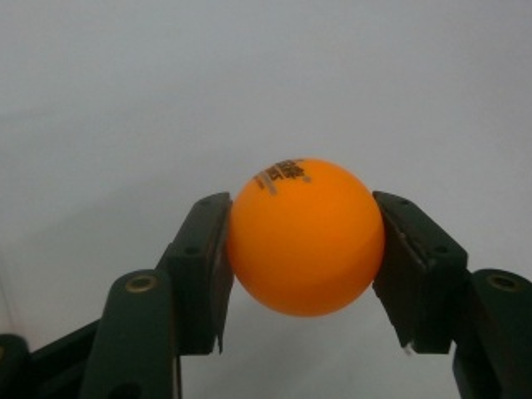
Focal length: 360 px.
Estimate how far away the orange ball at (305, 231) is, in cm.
7.2
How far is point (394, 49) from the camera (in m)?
0.268
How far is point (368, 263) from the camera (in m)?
0.072
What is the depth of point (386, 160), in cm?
21.6
